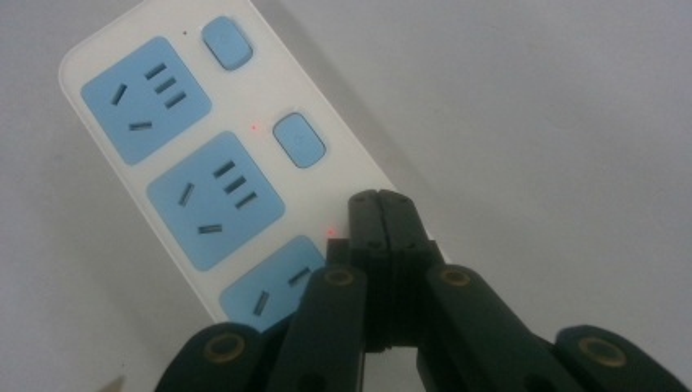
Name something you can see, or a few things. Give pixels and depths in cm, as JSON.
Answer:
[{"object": "power strip", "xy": [183, 176], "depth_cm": 11.3}]

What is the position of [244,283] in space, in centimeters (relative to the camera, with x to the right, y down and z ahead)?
(-3.1, 2.7, 10.9)

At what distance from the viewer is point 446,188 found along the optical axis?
0.466 feet

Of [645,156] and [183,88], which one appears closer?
[183,88]

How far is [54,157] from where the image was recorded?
5.70 inches

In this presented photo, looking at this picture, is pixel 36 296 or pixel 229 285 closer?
pixel 229 285

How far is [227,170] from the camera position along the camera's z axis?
11.4 cm

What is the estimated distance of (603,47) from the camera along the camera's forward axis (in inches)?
5.81

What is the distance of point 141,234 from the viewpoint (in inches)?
5.53

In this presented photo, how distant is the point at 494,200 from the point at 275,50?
0.328ft

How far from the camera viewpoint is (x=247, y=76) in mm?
118

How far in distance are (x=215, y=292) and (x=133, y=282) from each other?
0.172ft

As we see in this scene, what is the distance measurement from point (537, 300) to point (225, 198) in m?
0.12

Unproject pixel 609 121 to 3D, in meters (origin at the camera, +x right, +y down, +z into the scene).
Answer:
(0.108, -0.030, 0.144)

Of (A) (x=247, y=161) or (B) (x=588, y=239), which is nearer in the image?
(A) (x=247, y=161)

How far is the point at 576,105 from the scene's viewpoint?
0.476 ft

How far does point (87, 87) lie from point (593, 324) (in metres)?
0.20

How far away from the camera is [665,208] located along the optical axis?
5.52 inches
